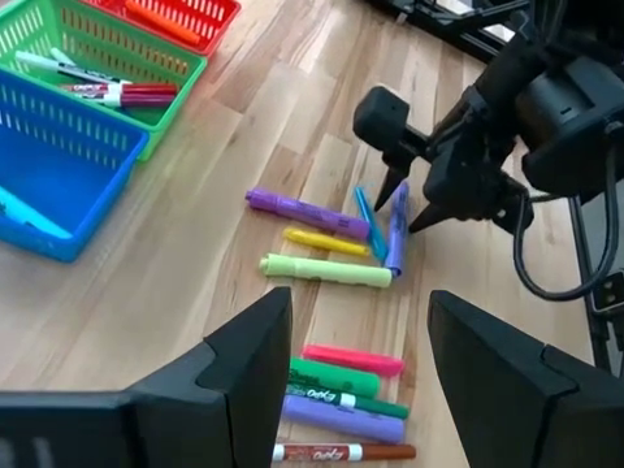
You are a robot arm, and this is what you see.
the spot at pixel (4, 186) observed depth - 32.8 cm
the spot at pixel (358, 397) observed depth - 32.7 cm
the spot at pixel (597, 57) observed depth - 28.2 cm
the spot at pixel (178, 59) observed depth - 40.0 cm
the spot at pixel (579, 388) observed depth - 5.9 cm
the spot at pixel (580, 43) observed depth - 27.8 cm
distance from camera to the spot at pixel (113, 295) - 31.6 cm
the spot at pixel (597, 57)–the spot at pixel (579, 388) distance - 31.0 cm
